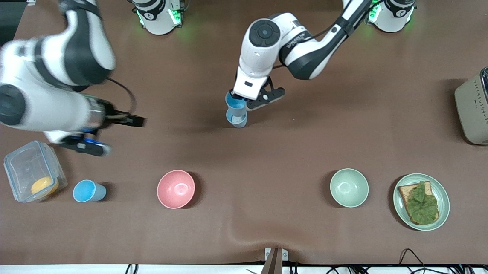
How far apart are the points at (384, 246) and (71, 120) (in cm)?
97.5
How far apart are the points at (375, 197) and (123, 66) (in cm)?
115.8
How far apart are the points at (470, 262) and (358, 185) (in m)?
0.43
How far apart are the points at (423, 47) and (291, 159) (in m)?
0.77
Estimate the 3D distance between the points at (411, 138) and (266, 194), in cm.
59.6
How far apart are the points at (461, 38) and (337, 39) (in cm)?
92.0
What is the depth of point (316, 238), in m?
0.97
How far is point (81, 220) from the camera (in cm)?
101.0
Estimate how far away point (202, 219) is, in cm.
100.3
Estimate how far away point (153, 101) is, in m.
1.17
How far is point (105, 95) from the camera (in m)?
1.18
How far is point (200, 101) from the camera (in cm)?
116.5
